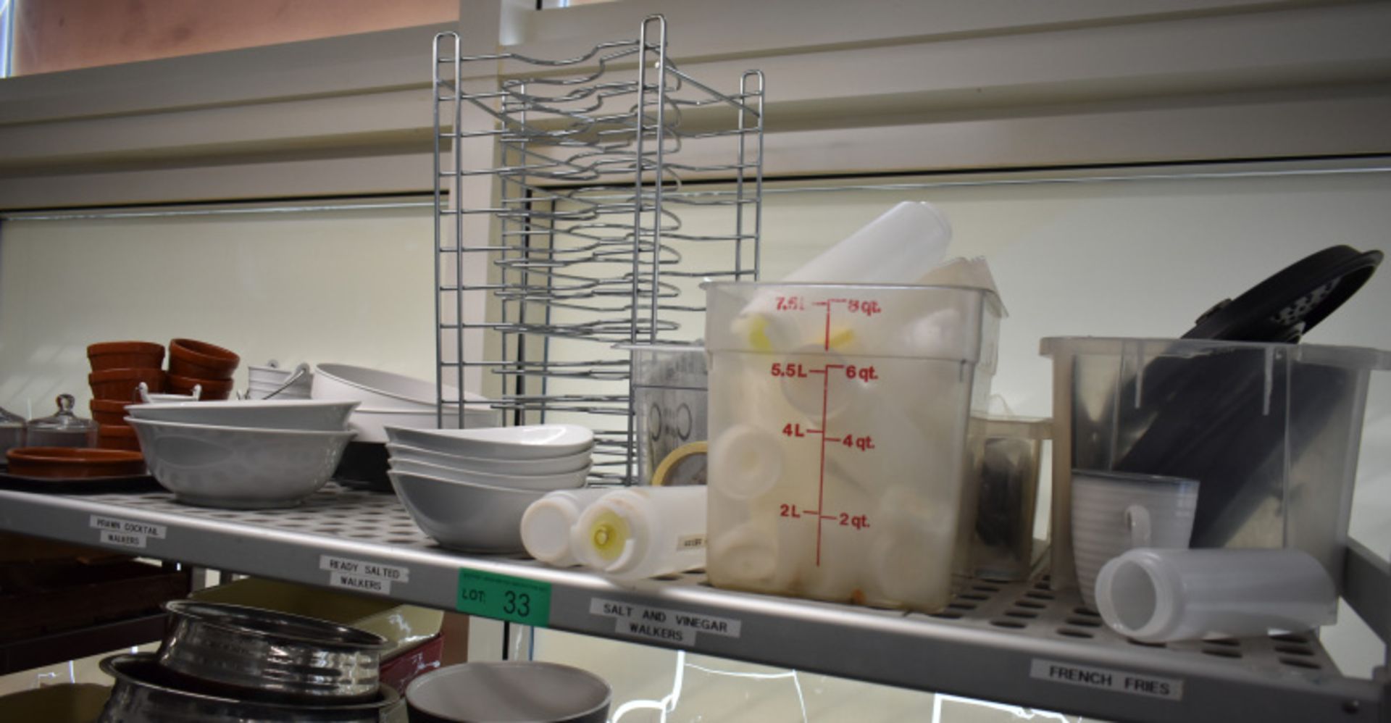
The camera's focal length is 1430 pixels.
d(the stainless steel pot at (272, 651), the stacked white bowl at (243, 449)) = 0.2 m
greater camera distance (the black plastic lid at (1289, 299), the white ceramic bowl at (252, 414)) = the white ceramic bowl
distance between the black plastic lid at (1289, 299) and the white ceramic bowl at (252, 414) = 0.9 m
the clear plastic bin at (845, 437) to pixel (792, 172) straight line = 0.9 m
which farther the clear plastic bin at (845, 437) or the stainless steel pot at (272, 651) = the stainless steel pot
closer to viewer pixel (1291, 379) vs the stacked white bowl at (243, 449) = pixel (1291, 379)
